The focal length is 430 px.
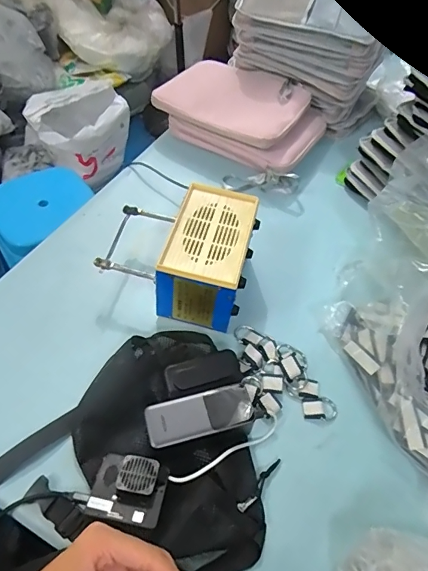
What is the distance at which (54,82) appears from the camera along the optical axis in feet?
6.05

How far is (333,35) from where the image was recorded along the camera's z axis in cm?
86.0

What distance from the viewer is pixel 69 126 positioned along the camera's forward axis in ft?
5.42

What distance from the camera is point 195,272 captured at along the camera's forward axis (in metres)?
0.56

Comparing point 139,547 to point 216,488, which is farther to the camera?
point 216,488

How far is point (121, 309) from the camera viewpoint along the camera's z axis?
2.141 feet

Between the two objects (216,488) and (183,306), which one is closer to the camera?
(216,488)

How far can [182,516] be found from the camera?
1.542ft

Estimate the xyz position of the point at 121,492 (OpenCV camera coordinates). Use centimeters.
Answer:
(-10.0, 22.2, 45.7)

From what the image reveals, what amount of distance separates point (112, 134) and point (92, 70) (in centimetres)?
52.6

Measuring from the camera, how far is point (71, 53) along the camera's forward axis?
2.01m

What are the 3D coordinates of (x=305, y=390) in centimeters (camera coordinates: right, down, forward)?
(12.8, 14.8, 60.0)

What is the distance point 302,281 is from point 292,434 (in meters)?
0.26

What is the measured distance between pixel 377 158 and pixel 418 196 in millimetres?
160

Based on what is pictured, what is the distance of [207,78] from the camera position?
3.088ft

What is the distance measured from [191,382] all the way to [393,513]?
11.54 inches

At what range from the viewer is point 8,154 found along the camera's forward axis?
1524 mm

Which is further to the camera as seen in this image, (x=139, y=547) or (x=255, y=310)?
(x=255, y=310)

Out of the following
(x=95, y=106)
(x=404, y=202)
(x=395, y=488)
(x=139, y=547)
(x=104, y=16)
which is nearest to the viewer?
(x=139, y=547)

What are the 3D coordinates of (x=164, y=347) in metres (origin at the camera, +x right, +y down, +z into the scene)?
(-0.070, 0.087, 0.601)

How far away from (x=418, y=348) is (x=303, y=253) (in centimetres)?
25.5

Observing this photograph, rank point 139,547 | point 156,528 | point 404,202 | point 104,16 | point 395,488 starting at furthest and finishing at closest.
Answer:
1. point 104,16
2. point 404,202
3. point 395,488
4. point 156,528
5. point 139,547

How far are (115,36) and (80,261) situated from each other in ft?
5.54
